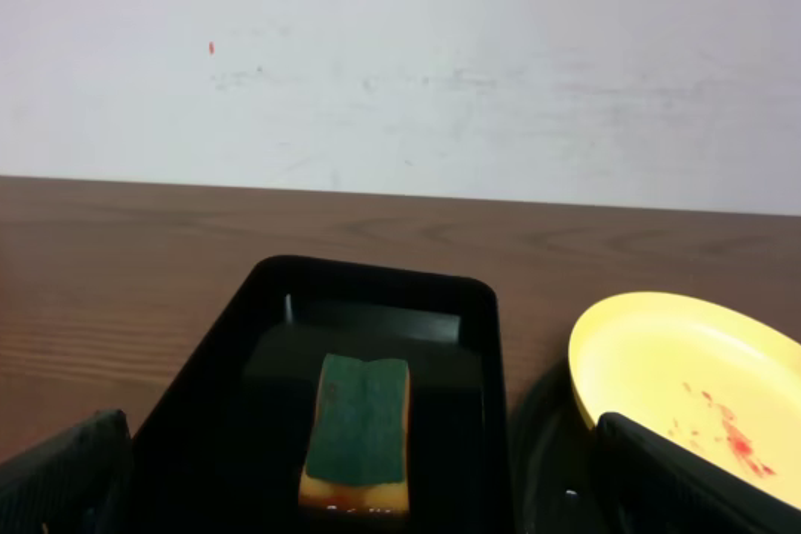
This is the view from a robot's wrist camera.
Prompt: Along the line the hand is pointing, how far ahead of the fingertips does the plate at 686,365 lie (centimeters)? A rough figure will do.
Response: 19 cm.

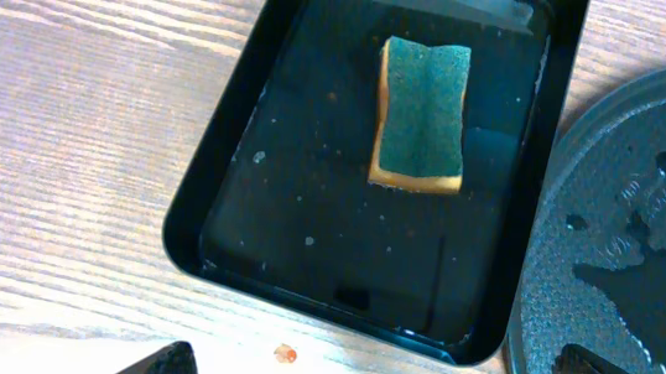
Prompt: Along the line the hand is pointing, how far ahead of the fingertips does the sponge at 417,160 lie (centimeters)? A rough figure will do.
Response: 16 cm.

